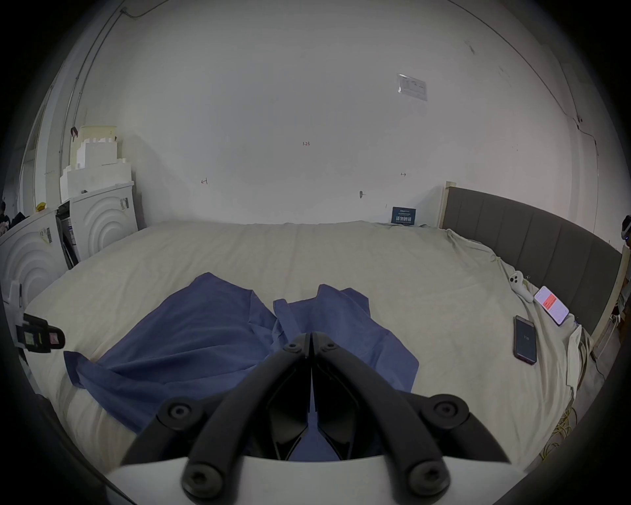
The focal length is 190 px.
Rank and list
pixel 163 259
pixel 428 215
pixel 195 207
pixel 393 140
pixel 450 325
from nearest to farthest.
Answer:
pixel 450 325 < pixel 163 259 < pixel 393 140 < pixel 195 207 < pixel 428 215

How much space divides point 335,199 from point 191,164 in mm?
950

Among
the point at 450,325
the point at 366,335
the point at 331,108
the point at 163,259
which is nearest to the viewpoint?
the point at 366,335

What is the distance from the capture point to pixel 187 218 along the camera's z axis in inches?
41.89

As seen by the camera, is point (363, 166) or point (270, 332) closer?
point (270, 332)

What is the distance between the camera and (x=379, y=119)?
2.922ft

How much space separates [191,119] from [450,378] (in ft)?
5.171

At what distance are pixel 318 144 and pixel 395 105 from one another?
1.867ft

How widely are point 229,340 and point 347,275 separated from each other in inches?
13.34

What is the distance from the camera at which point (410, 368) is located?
0.226 meters

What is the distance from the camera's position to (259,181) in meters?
1.012

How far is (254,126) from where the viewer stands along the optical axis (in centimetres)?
88.2

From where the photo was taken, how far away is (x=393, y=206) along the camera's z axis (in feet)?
3.625

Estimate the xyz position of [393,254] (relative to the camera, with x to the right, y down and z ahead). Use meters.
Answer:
(0.282, 0.005, 0.642)

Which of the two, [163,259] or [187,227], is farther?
[187,227]

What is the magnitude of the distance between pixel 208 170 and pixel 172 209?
40.3 cm

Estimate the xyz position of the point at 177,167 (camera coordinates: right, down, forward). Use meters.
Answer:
(-0.912, -0.563, 0.927)

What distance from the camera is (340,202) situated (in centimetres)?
108.4

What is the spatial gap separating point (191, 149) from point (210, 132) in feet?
0.543

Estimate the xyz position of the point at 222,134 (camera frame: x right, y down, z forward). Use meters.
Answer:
(-0.557, -0.704, 0.882)

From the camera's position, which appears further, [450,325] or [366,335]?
[450,325]

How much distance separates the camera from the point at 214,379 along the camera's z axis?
20.8cm

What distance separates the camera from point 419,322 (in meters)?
0.334
